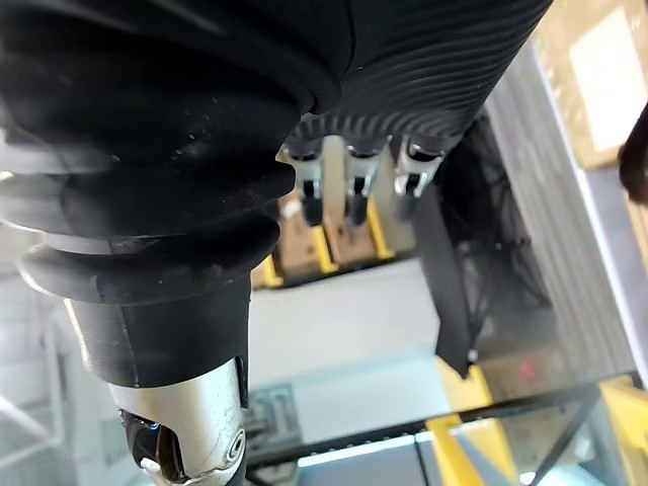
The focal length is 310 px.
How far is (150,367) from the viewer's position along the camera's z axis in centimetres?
6.8

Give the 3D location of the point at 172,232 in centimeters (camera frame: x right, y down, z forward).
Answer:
(-2.5, -0.4, 5.2)

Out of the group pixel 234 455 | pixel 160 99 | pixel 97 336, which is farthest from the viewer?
pixel 234 455

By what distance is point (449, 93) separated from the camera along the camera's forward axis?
0.062m

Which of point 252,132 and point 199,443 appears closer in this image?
point 252,132

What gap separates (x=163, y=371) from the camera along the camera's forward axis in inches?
2.72

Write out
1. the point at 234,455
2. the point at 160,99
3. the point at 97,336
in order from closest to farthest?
1. the point at 160,99
2. the point at 97,336
3. the point at 234,455

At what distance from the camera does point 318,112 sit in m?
0.063

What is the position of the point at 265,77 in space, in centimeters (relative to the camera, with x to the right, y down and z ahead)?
(-0.8, -2.7, 4.6)

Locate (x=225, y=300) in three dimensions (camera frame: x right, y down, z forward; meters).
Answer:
(-0.022, 0.010, 0.071)

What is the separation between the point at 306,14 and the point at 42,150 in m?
0.041

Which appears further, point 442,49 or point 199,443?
point 199,443

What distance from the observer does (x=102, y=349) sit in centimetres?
6.5

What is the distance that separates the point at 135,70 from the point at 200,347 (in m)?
0.056

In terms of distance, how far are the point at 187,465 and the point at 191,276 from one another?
0.180ft

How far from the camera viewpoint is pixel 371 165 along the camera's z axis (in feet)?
0.438

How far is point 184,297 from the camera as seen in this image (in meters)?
0.062

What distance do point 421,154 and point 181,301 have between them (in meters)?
0.099

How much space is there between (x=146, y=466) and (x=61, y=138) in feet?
0.252

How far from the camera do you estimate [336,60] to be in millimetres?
49

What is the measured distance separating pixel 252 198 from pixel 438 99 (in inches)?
1.76

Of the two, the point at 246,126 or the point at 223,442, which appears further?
the point at 223,442

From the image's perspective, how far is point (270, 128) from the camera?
2.05 inches
